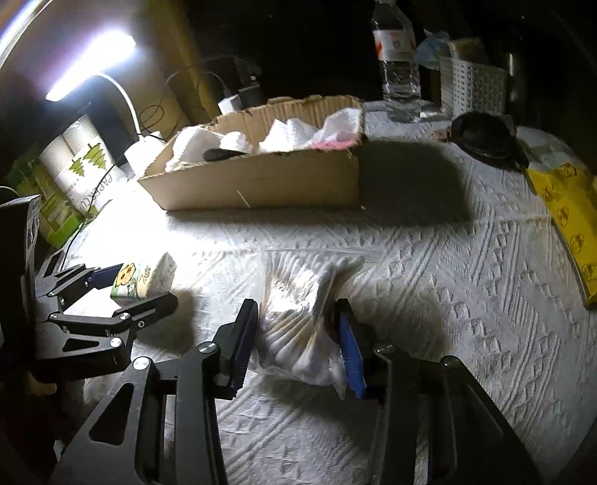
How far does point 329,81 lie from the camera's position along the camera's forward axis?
39.0 cm

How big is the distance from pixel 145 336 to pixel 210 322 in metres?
0.073

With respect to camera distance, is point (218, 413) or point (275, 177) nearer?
point (218, 413)

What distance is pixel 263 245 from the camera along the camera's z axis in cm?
19.7

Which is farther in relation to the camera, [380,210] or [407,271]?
[380,210]

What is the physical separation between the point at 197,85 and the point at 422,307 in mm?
645

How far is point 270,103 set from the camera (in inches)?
9.72

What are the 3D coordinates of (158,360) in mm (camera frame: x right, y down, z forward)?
(-111, 95, 143)

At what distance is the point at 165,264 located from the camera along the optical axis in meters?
0.161

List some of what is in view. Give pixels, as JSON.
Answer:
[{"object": "white basket", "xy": [470, 82]}, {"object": "paper cup pack", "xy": [78, 168]}, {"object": "water bottle", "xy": [396, 56]}, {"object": "black pouch", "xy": [481, 138]}]

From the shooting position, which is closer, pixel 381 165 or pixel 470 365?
pixel 470 365

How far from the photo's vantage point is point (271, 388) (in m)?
0.119

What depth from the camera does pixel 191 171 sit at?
19.4cm

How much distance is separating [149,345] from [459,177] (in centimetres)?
34.2

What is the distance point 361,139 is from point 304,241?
0.303ft

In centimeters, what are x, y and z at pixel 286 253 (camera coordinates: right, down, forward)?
(-0.5, 0.6, 13.1)

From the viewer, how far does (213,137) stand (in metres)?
0.288

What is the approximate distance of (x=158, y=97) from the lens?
0.421 meters
